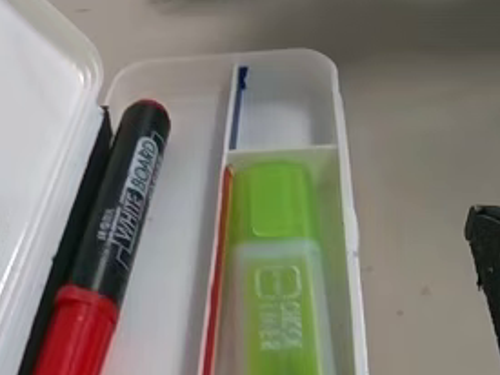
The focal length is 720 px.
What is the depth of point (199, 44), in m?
0.321
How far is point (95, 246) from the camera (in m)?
0.207
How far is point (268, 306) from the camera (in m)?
0.193
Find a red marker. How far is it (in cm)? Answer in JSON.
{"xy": [66, 374], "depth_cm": 17.9}
